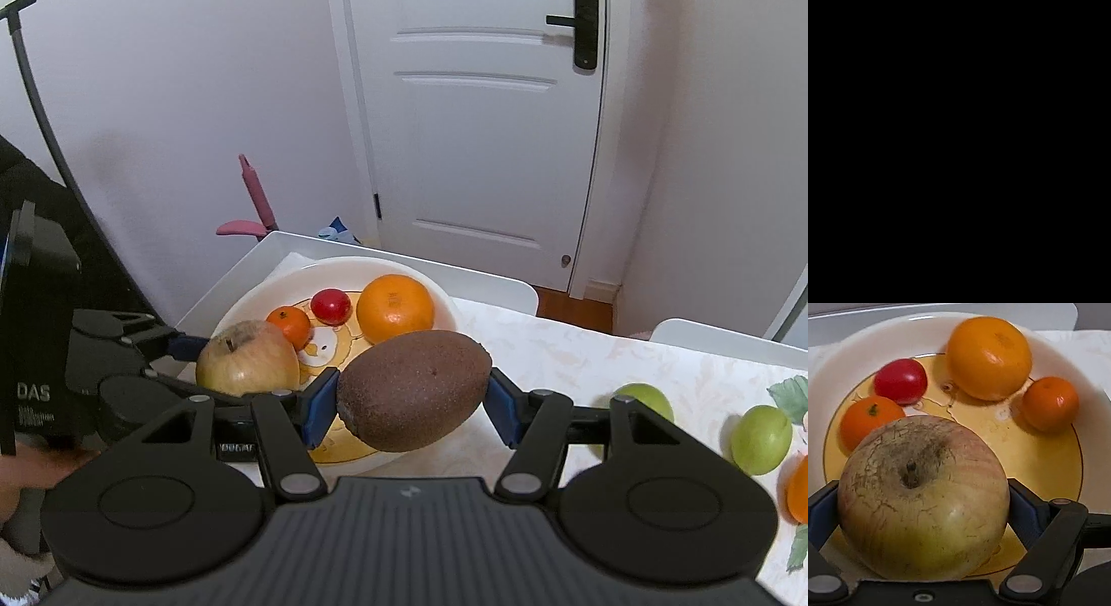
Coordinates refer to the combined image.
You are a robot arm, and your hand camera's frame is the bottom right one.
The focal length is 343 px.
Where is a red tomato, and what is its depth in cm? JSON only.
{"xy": [901, 380], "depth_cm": 21.3}
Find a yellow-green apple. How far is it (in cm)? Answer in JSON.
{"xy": [923, 499], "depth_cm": 11.1}
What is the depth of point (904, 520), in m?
0.109
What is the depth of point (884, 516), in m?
0.111
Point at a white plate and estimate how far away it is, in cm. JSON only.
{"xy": [1098, 412], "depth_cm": 19.7}
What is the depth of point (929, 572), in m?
0.109
